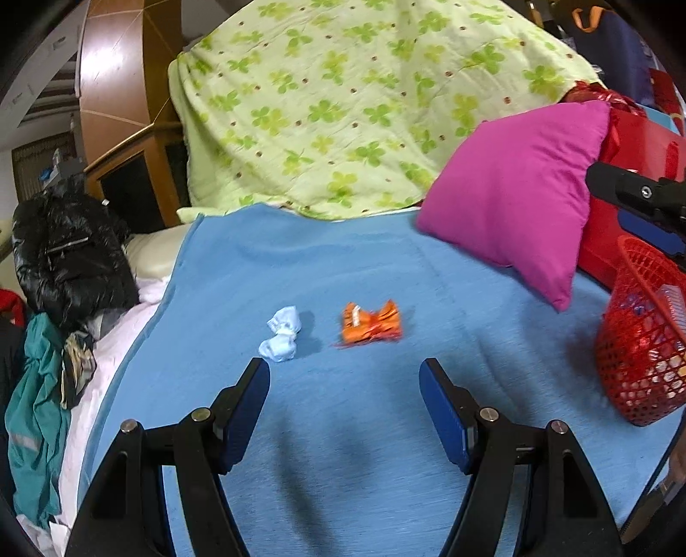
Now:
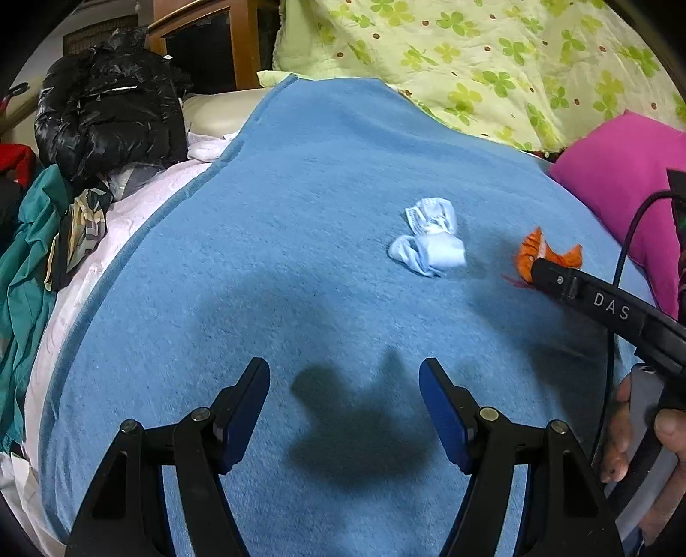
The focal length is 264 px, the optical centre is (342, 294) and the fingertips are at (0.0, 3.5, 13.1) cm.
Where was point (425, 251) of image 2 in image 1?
[270, 349]
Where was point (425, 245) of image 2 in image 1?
[271, 344]
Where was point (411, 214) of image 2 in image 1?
[271, 323]
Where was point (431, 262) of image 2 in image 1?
[275, 354]
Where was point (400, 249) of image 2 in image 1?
[261, 350]
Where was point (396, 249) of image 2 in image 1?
[260, 351]
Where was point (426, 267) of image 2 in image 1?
[276, 357]
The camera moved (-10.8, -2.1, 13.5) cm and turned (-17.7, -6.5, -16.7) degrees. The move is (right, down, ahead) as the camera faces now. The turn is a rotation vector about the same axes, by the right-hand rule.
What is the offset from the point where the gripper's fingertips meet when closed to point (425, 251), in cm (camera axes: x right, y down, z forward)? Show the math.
In image 1: (270, 349)
Lens distortion: too large to triangulate
Depth ≈ 17.2 cm
Right of the camera ≈ 5.7 cm
Down from the camera ≈ -2.9 cm
From the fingertips = (right, down, depth) − fingertips = (5.7, -2.9, 17.2) − (0.0, 3.5, 13.1) = (5.7, -6.4, 4.1) cm
Is that point where the fingertips would close? no
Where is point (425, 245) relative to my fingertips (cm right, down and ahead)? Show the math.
In image 1: (271, 344)
Lens distortion: too large to triangulate
Depth ≈ 17.3 cm
Right of the camera ≈ 5.7 cm
Down from the camera ≈ -3.4 cm
From the fingertips = (right, down, depth) − fingertips = (5.7, -3.4, 17.3) − (0.0, 3.5, 13.1) = (5.7, -6.9, 4.2) cm
Is that point where the fingertips would close? no
